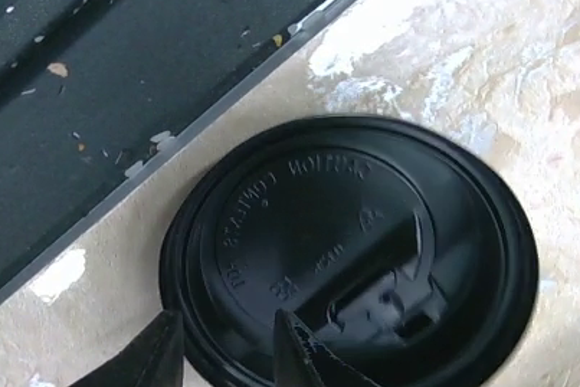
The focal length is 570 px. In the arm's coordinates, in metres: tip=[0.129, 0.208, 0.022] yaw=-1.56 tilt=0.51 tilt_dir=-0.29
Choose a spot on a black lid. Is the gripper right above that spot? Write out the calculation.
Black lid: pixel (363, 225)
Going straight down, the gripper lands at: (223, 308)
Error right in the image ≈ 0.038 m
Error up in the image ≈ 0.023 m
Image right, in the arm's axes = (cos(yaw), sin(yaw)) = (cos(-1.56), sin(-1.56)) = (0.011, -1.000)
Image up, in the arm's axes = (-sin(yaw), cos(yaw)) = (1.000, 0.011)
Move = error right × image right + error up × image up = 0.038 × (0.011, -1.000) + 0.023 × (1.000, 0.011) = (0.023, -0.038) m
Goal = tip + move = (0.129, 0.208) + (0.023, -0.038) = (0.152, 0.170) m
Distance to move = √(0.023² + (-0.038)²) = 0.044 m
Lined up (within 0.02 m)? 0.044 ≥ 0.02, so no
